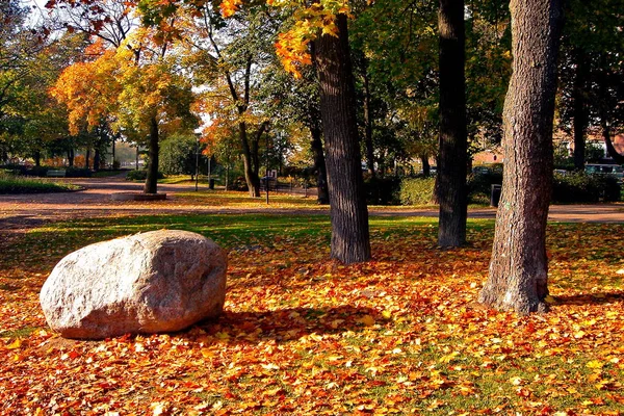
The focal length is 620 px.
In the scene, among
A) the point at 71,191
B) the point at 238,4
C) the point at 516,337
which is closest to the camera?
the point at 516,337

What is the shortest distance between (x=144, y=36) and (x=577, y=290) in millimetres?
25017

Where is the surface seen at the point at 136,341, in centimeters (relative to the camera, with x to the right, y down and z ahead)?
(-180, 137, 641)

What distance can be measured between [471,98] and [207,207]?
15.5 meters

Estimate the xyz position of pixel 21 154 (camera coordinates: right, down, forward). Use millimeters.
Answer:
(-28142, -5185, 60406)

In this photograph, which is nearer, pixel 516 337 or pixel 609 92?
pixel 516 337

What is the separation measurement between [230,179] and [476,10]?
114 ft

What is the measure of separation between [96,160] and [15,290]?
63.5m

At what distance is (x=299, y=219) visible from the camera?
63.0 feet

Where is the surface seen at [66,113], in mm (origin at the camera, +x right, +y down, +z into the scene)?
(-20905, -8000, 53031)

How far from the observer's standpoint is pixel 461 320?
21.0ft

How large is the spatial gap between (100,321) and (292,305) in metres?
2.33

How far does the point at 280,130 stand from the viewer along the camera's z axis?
3178cm

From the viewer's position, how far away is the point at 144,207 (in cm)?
2647

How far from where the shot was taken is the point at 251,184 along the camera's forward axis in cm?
3747

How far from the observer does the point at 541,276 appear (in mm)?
6469

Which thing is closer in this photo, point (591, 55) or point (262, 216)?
point (262, 216)

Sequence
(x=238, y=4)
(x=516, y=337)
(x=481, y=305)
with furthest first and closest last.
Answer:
(x=238, y=4) → (x=481, y=305) → (x=516, y=337)

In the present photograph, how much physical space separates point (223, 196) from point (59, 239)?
21.6m

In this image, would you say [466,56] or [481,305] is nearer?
[481,305]

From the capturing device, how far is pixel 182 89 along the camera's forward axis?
29.7 metres

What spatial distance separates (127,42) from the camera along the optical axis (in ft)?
90.9

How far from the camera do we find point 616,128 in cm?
3147
